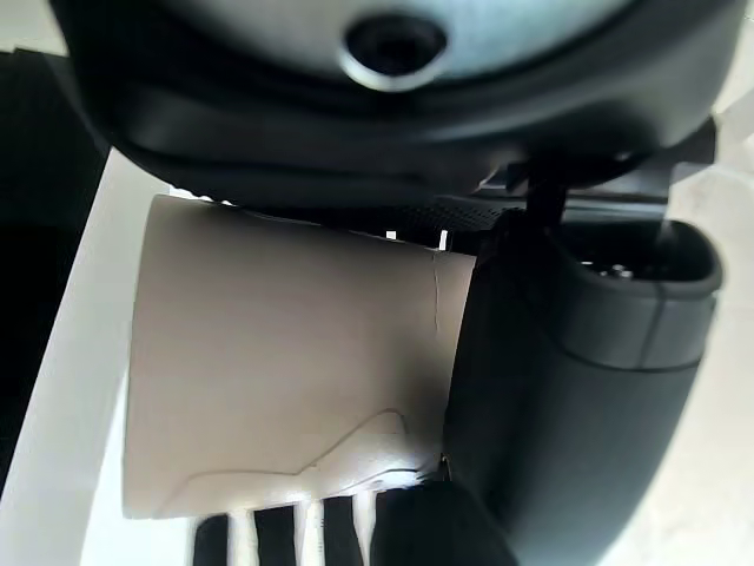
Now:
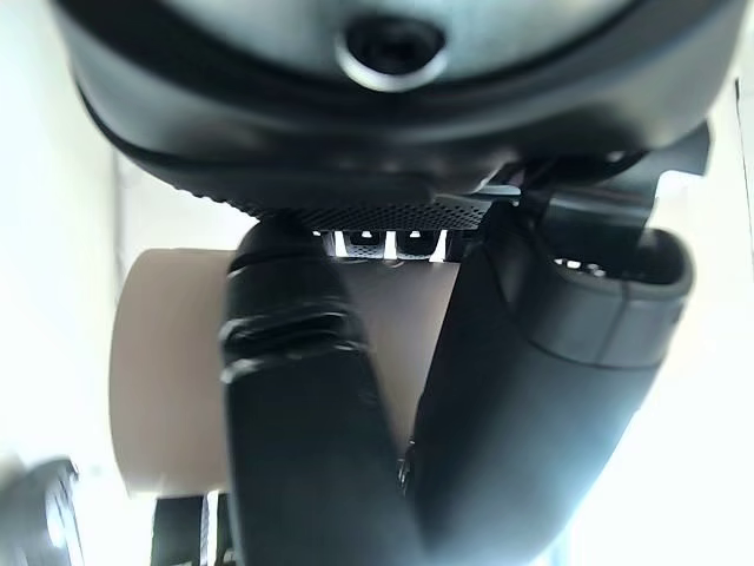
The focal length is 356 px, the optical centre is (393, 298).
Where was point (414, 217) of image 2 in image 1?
on the gripper
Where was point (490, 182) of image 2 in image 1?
on the gripper
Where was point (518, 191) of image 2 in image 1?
on the gripper
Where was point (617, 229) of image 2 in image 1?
on the gripper
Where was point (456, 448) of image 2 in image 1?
on the gripper
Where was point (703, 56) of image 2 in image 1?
on the gripper
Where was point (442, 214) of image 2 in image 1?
on the gripper
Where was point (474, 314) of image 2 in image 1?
on the gripper
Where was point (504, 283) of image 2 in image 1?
on the gripper
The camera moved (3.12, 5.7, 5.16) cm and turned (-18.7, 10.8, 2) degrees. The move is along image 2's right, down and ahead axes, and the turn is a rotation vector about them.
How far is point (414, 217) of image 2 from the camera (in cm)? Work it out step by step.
Match in image 1: it moves with the camera, so can't triangulate
Depth ≈ 8.0 cm
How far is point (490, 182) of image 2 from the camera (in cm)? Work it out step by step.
Match in image 1: it moves with the camera, so can't triangulate
Depth ≈ 6.0 cm
